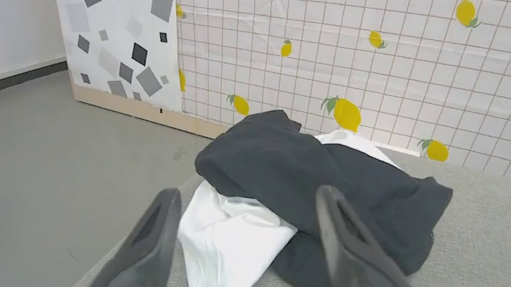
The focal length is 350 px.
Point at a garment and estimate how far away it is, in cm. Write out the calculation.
Location: (265, 163)
Edges: (281, 276), (339, 145)
Size in pixels = sqrt((339 - 281)^2 + (276 - 145)^2) = 143 px
Physical size: about 12.2 cm
Distance = focal length * physical size / size in pixels = 350 * 12.2 / 143 = 29.9 cm
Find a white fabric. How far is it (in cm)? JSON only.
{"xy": [234, 233], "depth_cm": 28.0}
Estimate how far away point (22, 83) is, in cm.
174.3
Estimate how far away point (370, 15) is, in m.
0.859
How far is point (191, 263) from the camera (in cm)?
28.5
